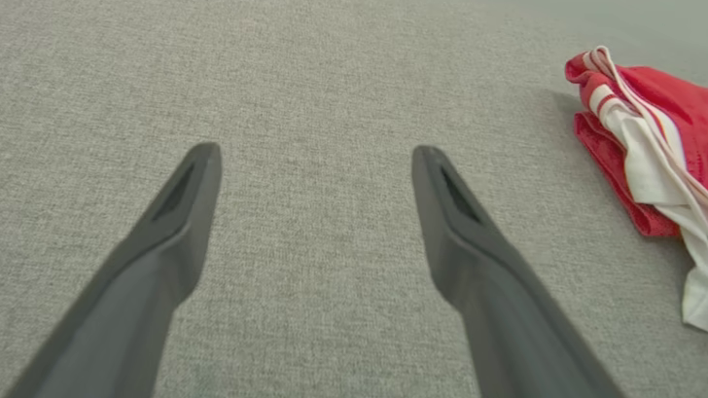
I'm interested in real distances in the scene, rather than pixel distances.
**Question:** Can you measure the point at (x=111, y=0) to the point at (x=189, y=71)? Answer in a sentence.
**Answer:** It's about 9.0 centimeters.

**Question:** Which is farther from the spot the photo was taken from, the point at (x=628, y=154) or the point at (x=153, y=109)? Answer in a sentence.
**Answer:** The point at (x=628, y=154) sits farther back.

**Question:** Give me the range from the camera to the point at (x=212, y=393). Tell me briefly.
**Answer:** Looks like 15.9 centimeters.

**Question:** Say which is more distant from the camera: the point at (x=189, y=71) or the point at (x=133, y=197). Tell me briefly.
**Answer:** The point at (x=189, y=71), I'd say.

